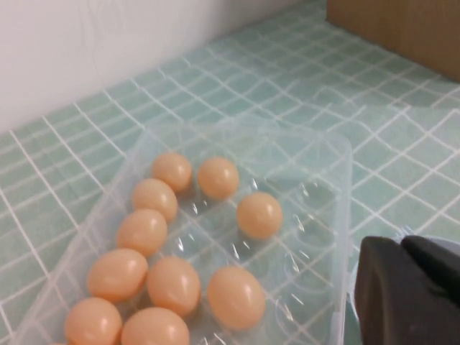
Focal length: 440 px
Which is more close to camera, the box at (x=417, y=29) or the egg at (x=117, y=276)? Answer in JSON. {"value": "egg"}
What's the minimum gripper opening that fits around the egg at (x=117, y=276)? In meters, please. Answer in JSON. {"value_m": 0.046}
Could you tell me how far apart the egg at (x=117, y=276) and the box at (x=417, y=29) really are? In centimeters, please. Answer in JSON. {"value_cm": 54.8}
